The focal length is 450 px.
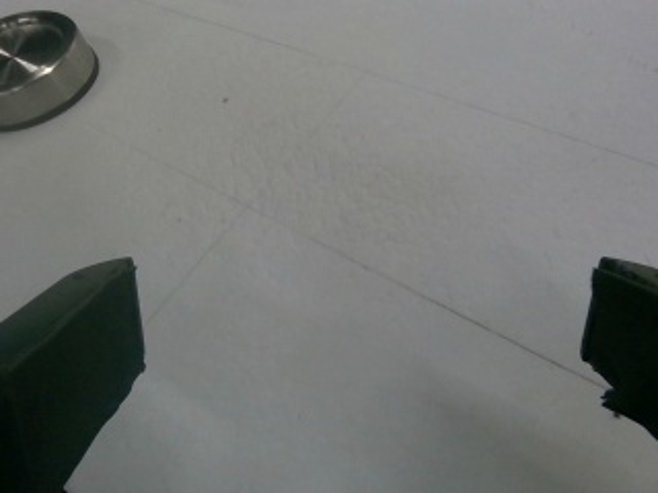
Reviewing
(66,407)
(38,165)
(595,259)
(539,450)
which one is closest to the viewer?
(66,407)

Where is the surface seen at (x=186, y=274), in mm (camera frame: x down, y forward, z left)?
(10, 167, 54)

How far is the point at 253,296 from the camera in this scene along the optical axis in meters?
0.160

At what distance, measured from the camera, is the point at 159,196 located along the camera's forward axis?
18.9cm

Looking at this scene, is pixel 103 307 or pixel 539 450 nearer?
pixel 103 307

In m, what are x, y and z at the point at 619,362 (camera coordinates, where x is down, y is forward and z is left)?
(0.021, 0.081, -0.053)

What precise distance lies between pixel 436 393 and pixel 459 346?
17 millimetres

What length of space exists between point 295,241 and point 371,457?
0.260 feet

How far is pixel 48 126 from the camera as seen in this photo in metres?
0.219

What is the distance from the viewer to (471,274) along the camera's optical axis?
15.6cm

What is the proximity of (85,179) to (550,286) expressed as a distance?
19.5 cm

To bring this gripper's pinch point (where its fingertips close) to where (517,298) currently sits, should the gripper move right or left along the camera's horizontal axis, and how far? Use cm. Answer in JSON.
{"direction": "right", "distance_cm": 5.6}

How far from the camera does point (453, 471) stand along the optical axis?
126mm

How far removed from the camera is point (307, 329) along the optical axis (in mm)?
151

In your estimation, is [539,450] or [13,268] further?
[13,268]

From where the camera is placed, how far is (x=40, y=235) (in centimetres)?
18.4

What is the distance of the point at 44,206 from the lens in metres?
0.192

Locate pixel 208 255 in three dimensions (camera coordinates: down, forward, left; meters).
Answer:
(0.004, 0.171, 0.046)

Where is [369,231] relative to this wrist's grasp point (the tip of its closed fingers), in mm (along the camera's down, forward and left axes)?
(-12, 57, -9)

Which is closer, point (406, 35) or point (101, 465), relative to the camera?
point (101, 465)

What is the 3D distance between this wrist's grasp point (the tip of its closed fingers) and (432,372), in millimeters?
50

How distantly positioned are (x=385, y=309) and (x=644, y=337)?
8.4 cm

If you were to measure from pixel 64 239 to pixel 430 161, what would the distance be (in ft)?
0.507

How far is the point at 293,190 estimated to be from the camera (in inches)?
7.23

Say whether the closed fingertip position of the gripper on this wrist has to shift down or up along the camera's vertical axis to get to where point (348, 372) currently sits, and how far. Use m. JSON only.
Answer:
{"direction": "down", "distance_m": 0.034}

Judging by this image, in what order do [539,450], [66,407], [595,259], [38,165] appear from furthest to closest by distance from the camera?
[38,165], [595,259], [539,450], [66,407]

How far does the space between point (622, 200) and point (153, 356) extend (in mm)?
178
